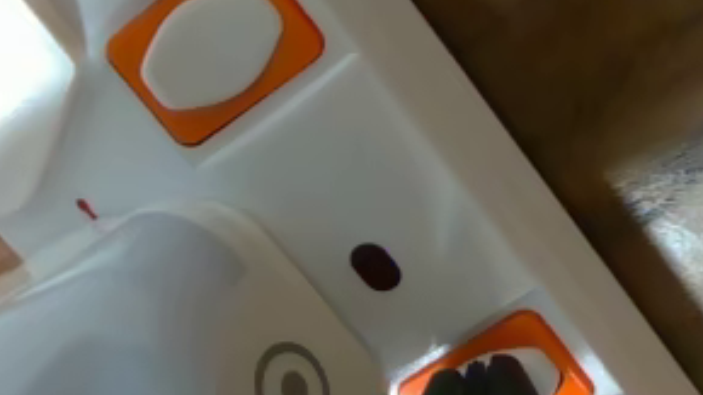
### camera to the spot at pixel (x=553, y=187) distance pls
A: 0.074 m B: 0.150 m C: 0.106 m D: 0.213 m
C

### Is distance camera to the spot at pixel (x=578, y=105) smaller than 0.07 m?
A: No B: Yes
A

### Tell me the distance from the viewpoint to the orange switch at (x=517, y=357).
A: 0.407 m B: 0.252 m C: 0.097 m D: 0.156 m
C

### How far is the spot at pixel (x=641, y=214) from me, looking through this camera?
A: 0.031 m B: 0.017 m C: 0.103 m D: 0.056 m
C

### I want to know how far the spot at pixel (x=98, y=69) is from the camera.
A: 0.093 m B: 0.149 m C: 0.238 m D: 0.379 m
A

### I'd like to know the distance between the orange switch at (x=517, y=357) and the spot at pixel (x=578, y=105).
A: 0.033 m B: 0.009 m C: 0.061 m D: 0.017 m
A

